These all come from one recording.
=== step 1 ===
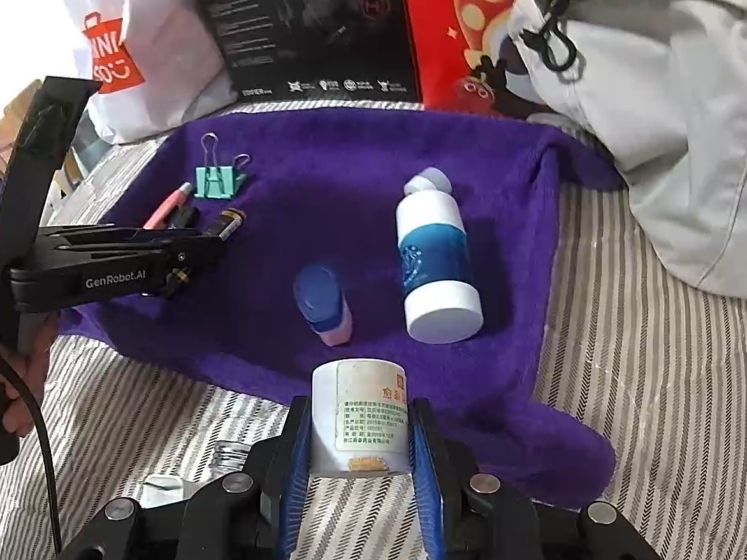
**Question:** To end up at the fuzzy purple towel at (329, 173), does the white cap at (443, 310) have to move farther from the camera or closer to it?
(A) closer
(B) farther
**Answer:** (B) farther

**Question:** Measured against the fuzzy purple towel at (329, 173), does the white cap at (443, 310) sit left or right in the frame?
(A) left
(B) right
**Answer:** (B) right

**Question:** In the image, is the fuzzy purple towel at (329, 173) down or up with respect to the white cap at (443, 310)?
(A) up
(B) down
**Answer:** (A) up

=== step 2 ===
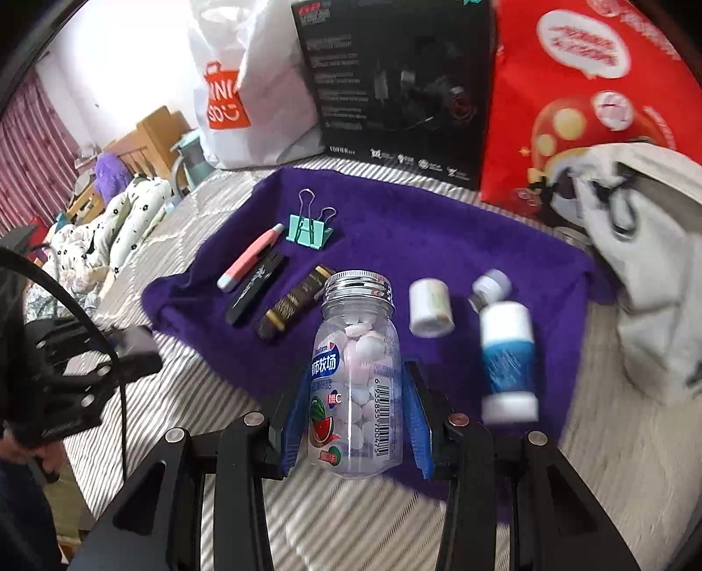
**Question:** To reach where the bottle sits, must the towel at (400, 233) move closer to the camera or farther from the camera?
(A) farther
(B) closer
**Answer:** (B) closer

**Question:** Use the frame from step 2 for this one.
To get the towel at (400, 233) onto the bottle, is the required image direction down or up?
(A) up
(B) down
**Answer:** (B) down

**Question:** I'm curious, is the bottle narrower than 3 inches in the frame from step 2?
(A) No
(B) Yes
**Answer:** (B) Yes

